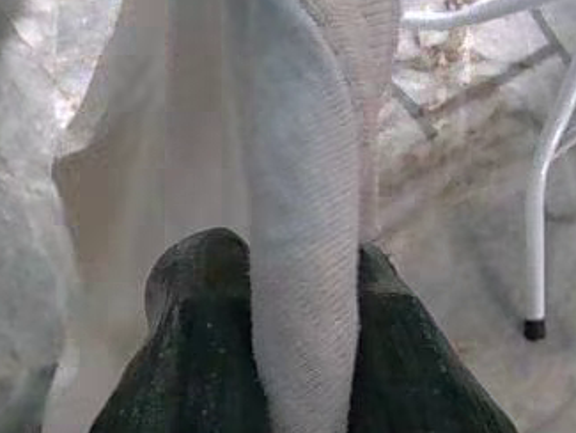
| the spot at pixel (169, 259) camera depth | 9 cm |
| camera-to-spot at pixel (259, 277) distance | 6 cm |
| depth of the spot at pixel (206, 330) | 6 cm |
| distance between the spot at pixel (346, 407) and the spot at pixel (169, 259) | 3 cm |
